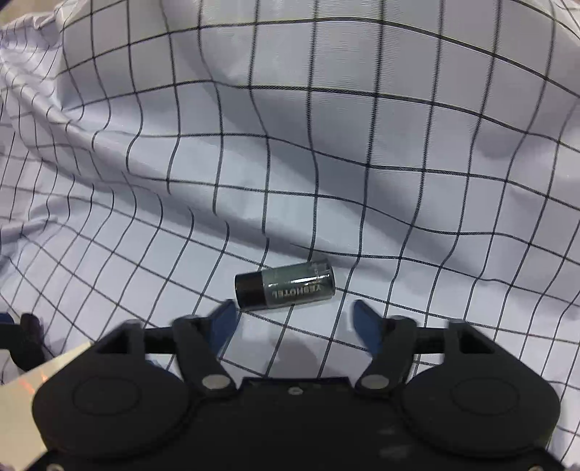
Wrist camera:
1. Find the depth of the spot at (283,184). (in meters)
0.195 m or so.
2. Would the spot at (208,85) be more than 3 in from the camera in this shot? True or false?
True.
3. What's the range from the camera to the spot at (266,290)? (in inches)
Looks like 7.3 in.
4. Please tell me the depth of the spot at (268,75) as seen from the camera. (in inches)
The spot at (268,75) sits about 5.6 in away.
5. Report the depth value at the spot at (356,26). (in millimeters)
Estimated at 113 mm.
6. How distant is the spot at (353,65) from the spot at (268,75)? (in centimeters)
approx 5.1 cm
